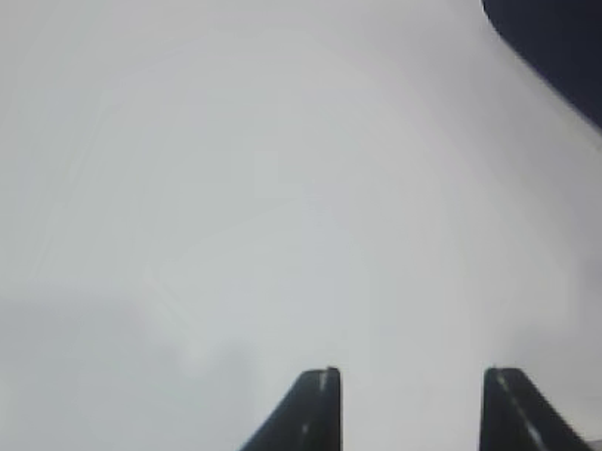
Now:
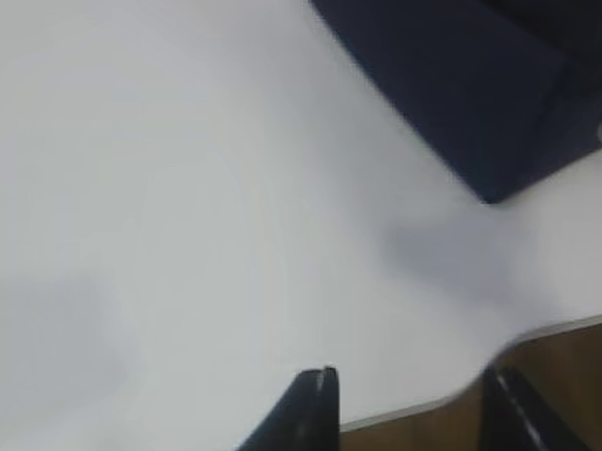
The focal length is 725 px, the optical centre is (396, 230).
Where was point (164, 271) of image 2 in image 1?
[365, 294]
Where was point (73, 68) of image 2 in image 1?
[279, 115]
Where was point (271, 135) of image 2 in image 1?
[464, 162]
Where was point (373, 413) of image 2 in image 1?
[592, 444]
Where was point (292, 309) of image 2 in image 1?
[494, 332]
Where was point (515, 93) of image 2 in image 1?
out of view
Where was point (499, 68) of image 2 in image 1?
out of view
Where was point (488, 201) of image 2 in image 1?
out of view
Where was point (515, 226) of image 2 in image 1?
out of view
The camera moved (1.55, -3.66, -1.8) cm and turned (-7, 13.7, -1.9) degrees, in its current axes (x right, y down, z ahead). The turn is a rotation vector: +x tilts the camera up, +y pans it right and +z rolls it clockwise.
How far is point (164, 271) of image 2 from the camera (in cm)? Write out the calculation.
Same point in image 1: (365, 294)
Lens distortion: small
Corrected for the turn = (365, 294) rotated by (7, -13.7, 1.9) degrees = (186, 202)
Parallax in y = 202 - 271 = -69 px
Pixels from centre = 202 - 230 = -28 px
Depth = (focal length * move down - pixels from centre * move ahead) / parallax = (725 * (-3.66) - (-28) * (-1.8)) / (-69) = (-2653.5 - 50.4) / (-69) = -2703.9 / (-69) = 39.2 cm
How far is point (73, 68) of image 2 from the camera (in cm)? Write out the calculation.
Same point in image 1: (279, 115)
Lens distortion: small
Corrected for the turn = (279, 115) rotated by (7, -13.7, 1.9) degrees = (90, 2)
Parallax in y = 2 - 68 = -66 px
Pixels from centre = 2 - 230 = -228 px
Depth = (focal length * move down - pixels from centre * move ahead) / parallax = (725 * (-3.66) - (-228) * (-1.8)) / (-66) = (-2653.5 - 410.4) / (-66) = -3063.9 / (-66) = 46.4 cm
